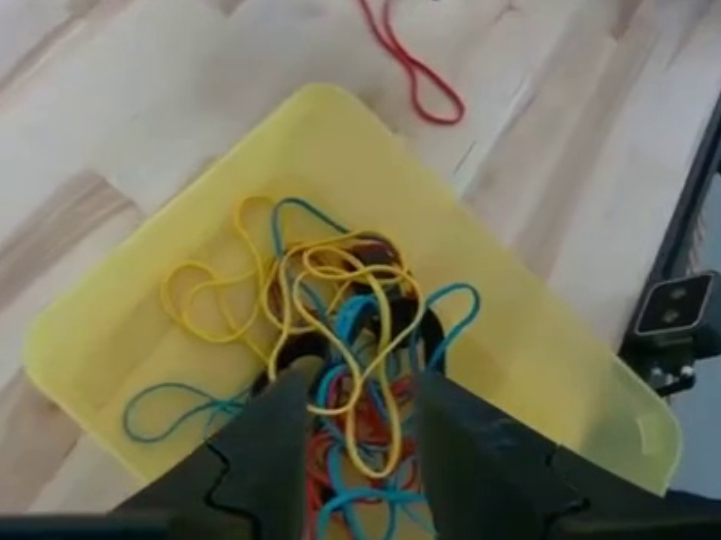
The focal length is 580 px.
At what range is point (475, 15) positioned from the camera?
0.425m

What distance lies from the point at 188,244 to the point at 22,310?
85mm

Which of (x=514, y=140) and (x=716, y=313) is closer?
(x=716, y=313)

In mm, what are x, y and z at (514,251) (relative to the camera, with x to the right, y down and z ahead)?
(96, -11, 378)

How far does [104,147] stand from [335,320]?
0.149 meters

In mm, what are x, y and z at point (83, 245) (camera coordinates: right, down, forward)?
(-136, -12, 273)

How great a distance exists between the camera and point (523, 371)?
35.3 centimetres

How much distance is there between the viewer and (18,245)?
0.261 metres

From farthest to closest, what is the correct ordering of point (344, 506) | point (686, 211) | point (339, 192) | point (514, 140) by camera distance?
1. point (686, 211)
2. point (514, 140)
3. point (339, 192)
4. point (344, 506)

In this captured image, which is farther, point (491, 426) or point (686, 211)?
point (686, 211)

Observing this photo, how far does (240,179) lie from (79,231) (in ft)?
0.291

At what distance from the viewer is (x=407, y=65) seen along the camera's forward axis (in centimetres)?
38.7

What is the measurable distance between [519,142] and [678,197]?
0.143m

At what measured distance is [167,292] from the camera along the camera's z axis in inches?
11.12

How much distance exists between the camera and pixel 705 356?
351 mm

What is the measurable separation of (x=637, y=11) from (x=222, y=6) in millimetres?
349

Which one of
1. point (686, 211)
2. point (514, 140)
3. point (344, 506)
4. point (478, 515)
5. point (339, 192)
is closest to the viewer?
point (478, 515)

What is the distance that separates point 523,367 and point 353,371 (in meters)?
0.123

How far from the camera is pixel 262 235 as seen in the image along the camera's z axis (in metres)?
0.311

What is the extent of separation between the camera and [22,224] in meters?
0.265

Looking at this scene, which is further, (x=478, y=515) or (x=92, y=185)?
(x=92, y=185)

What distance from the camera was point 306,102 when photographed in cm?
34.5

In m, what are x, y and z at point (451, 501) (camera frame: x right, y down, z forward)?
(0.013, 0.034, 0.085)
